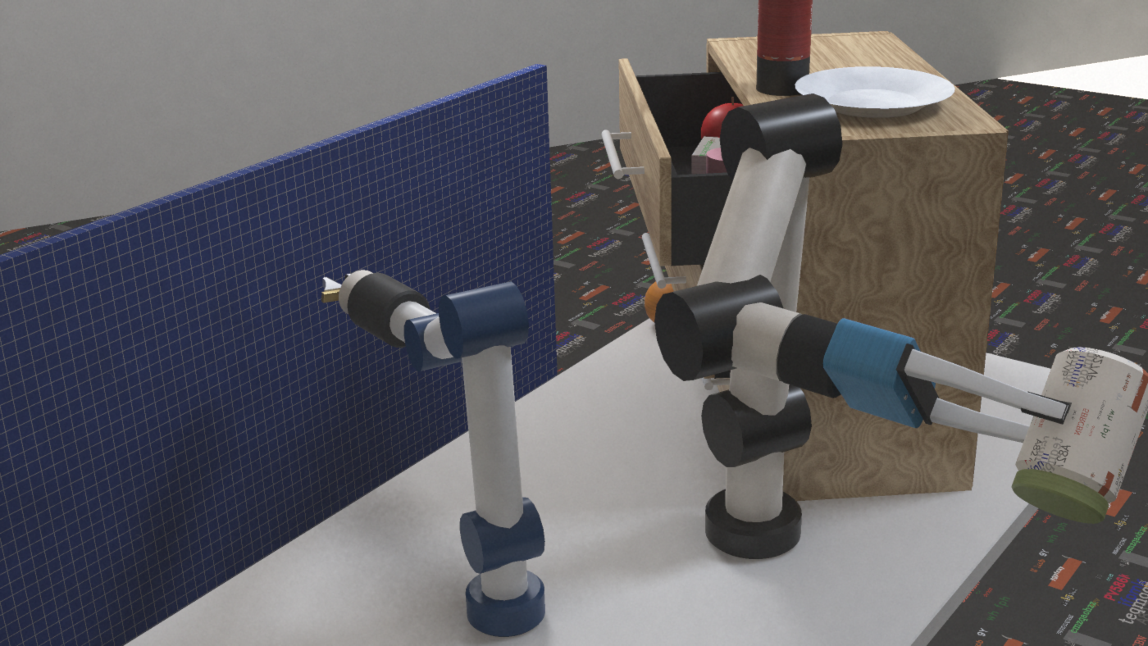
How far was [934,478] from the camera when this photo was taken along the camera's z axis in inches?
65.43

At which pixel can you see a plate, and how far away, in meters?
[876, 90], 1.640 meters

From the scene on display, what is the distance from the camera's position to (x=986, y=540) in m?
1.577

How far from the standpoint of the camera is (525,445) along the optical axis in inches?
70.71

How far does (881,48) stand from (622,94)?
1.080ft

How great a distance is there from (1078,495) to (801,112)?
18.15 inches

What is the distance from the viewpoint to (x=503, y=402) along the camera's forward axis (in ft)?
4.482

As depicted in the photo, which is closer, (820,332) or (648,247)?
(820,332)

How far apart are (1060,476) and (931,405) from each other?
0.523ft

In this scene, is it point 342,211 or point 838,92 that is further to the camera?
point 342,211

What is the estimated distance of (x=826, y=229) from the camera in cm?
152.6

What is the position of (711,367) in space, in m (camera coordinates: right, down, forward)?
(0.117, 0.038, 1.242)

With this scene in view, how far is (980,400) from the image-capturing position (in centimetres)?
162.4

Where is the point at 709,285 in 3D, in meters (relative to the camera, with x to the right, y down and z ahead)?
(0.118, -0.032, 1.261)

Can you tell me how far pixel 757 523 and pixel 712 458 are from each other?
8.14 inches

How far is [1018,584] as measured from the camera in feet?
9.497

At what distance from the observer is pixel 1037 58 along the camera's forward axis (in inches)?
250.81

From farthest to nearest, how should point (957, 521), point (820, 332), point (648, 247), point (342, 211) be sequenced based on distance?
point (342, 211) → point (648, 247) → point (957, 521) → point (820, 332)
